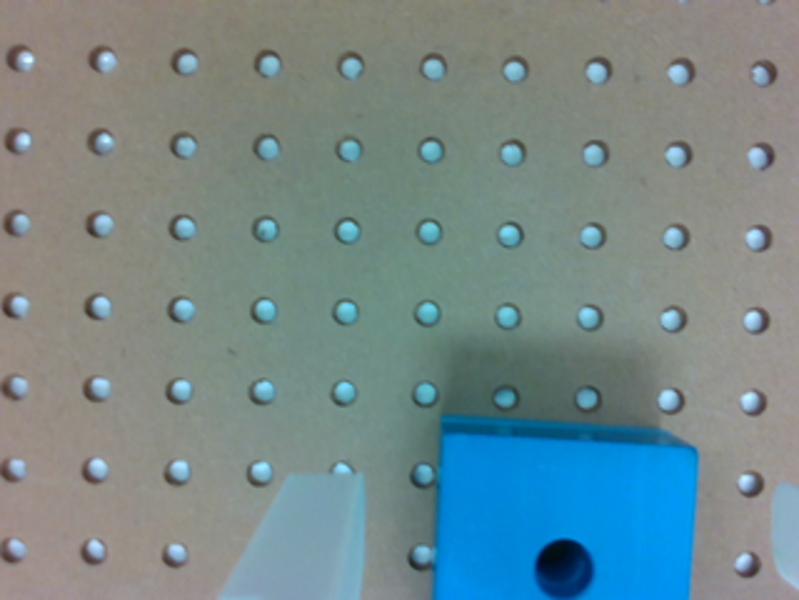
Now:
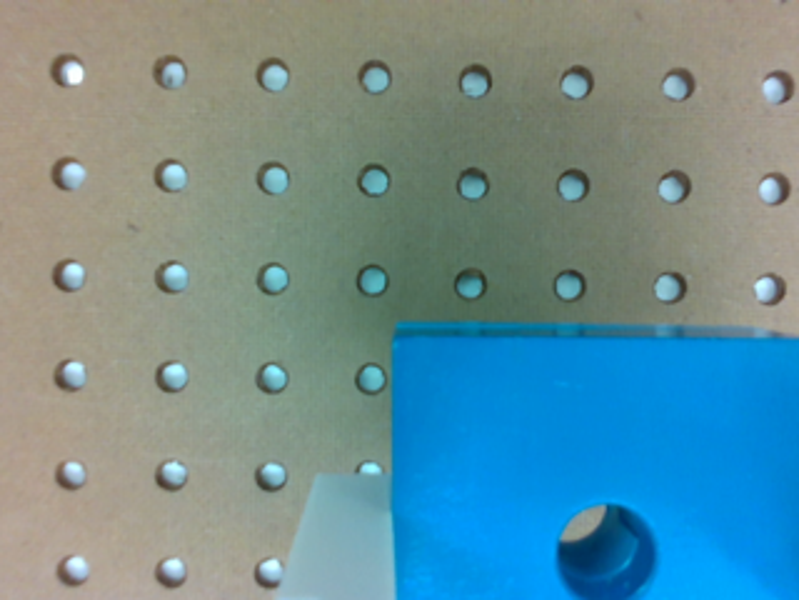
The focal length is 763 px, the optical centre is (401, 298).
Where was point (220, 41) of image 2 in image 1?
[305, 204]
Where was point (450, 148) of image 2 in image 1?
[489, 287]
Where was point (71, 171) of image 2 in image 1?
[183, 306]
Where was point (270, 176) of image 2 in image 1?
[343, 309]
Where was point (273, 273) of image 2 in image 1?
[343, 387]
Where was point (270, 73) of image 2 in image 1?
[345, 227]
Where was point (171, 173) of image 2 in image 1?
[263, 308]
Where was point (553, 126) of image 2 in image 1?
[572, 270]
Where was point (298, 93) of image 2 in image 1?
[366, 244]
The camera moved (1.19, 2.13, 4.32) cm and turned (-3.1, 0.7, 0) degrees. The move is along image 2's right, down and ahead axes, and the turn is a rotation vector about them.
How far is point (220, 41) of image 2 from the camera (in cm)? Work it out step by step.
Match in image 1: (305, 204)
Lens distortion: small
Without the rotation = (305, 204) rotated by (3.1, -0.7, 0) degrees = (295, 162)
Shift in y = 162 - 41 = 121 px
Pixels from centre = 162 - 298 = -136 px
Depth = (focal length * move down - pixels from centre * move ahead) / shift = (763 * 2.13 - (-136) * 4.32) / 121 = (1625.19 - (-587.52)) / 121 = 2212.71 / 121 = 18.3 cm
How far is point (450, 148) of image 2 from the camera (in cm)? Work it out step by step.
Match in image 1: (489, 287)
Lens distortion: small
Without the rotation = (489, 287) rotated by (3.1, -0.7, 0) degrees = (480, 246)
Shift in y = 246 - 148 = 98 px
Pixels from centre = 246 - 298 = -52 px
Depth = (focal length * move down - pixels from centre * move ahead) / shift = (763 * 2.13 - (-52) * 4.32) / 98 = (1625.19 - (-224.64)) / 98 = 1849.83 / 98 = 18.9 cm
